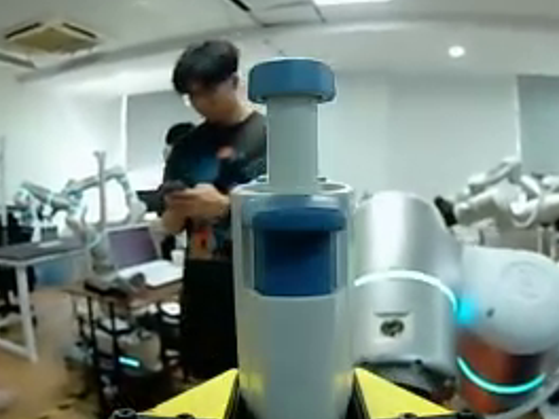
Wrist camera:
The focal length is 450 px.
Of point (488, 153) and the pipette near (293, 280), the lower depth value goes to the pipette near (293, 280).
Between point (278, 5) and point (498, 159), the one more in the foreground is point (278, 5).
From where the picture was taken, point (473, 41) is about 12 feet away.
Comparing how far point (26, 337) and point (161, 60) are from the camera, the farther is point (161, 60).
